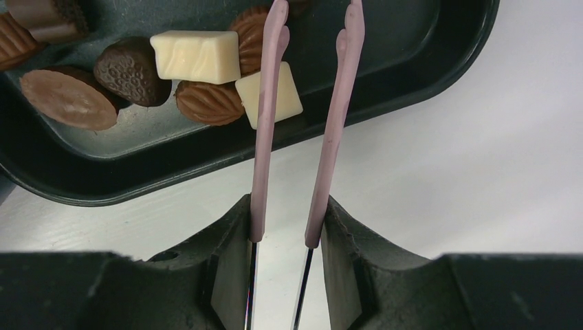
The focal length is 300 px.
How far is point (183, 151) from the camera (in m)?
0.158
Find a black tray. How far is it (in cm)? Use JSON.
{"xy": [84, 168], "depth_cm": 16.0}
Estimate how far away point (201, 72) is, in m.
0.129
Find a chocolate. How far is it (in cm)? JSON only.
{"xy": [63, 92], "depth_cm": 13.0}
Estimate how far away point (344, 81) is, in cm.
10.5
